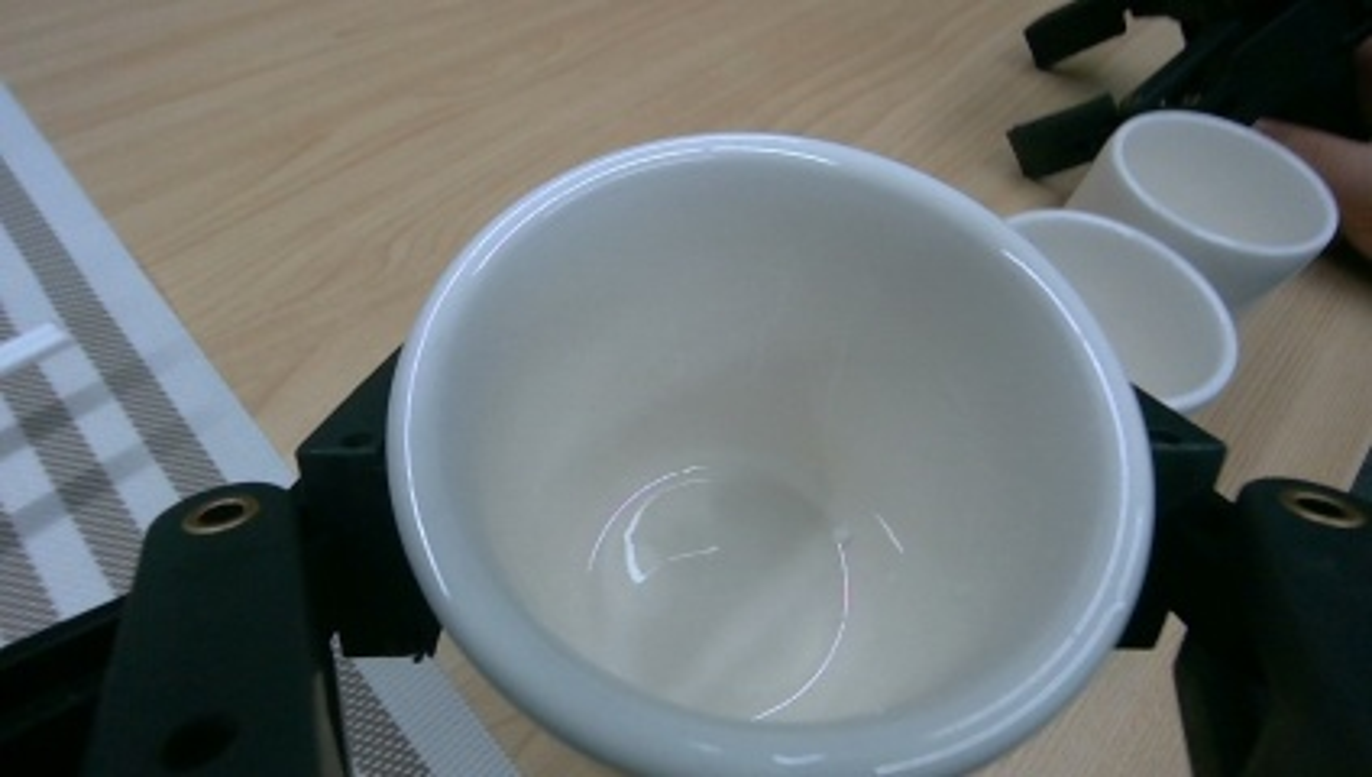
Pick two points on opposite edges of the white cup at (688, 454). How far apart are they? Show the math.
Actual size ≈ 7.8 cm
Edges: (386, 454), (1150, 454)
Size in the image = 1150 - 386 = 764 px
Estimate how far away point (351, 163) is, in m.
0.274
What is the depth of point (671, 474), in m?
0.124
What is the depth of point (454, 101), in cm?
30.1
